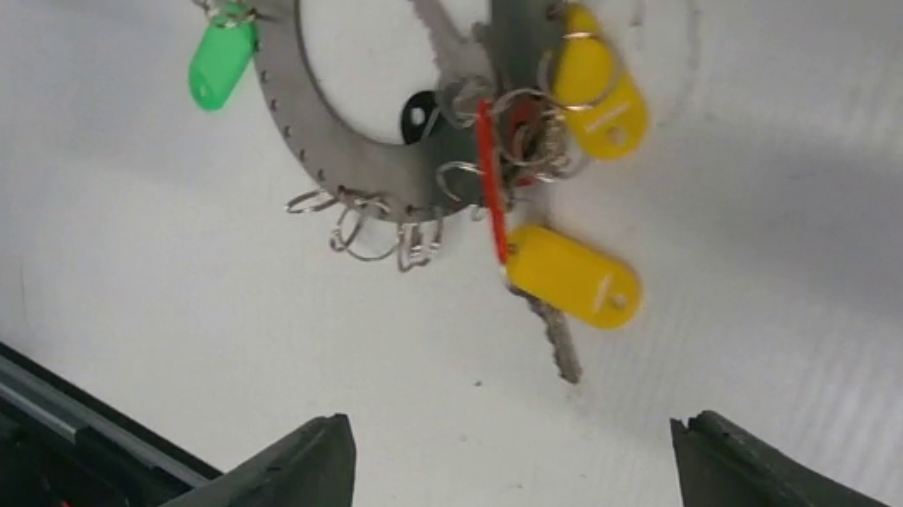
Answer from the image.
Which way, leftward or rightward in the camera's view, must the green tag at (x=226, y=47) be slid to knock into the silver key at (x=556, y=322)?
Answer:
rightward
To drag a cursor across this photo from the silver key at (x=556, y=322) to the green tag at (x=226, y=47), which way would you move the mouse, right or left?
Answer:
left
After turning the picture upside down, would the green tag at (x=226, y=47) end up nearer the top edge than the silver key at (x=556, y=322)?
Answer:
no
Scanning upward from the bottom edge of the image, which of the green tag at (x=226, y=47) or the silver key at (x=556, y=322) do you hit last?
Answer:
the green tag
